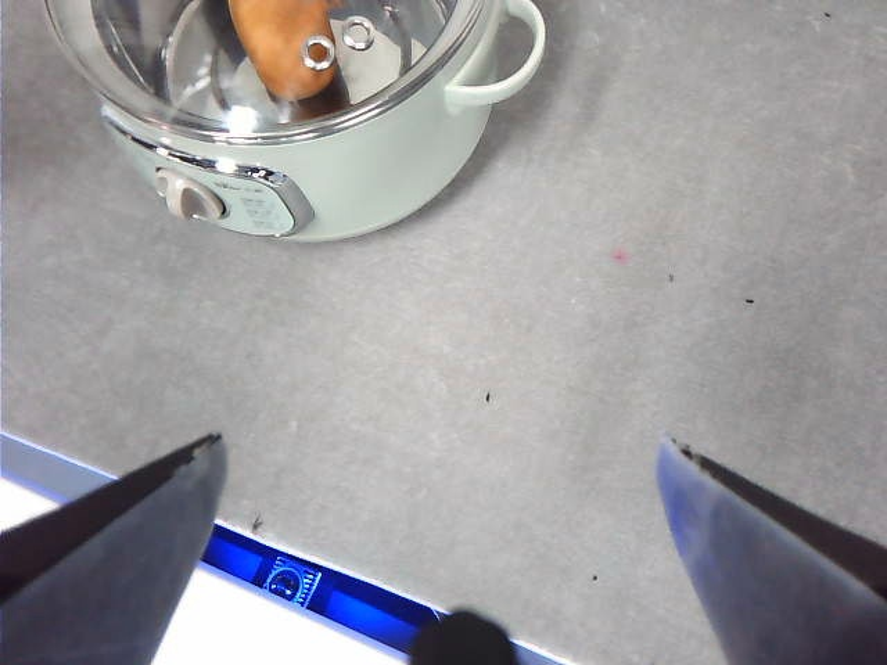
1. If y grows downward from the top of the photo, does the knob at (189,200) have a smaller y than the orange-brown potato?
no
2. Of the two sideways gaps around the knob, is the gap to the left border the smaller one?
yes
